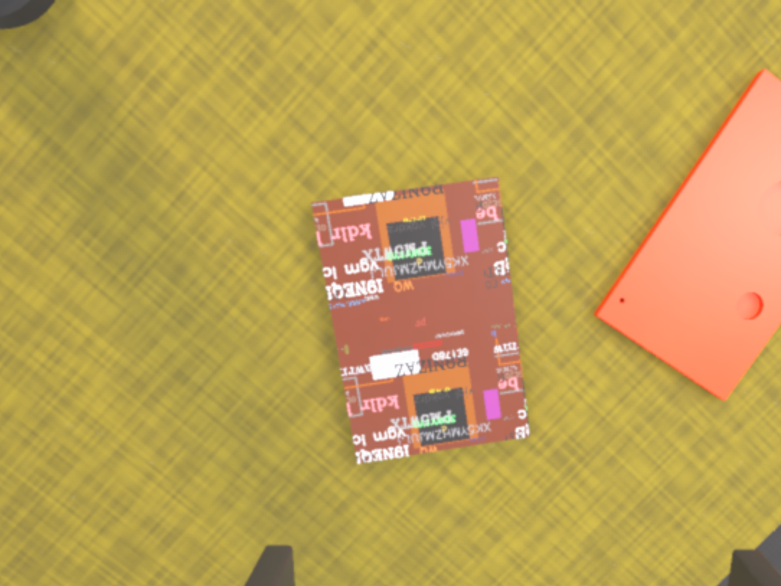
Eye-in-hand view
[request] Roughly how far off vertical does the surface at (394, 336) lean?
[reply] 90 degrees
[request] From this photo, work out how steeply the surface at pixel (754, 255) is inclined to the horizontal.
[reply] 0 degrees
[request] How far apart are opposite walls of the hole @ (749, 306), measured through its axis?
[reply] 0.021 m
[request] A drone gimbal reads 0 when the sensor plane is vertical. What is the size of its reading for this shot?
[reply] 85 degrees
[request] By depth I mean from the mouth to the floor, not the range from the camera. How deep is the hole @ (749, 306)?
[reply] 0.005 m
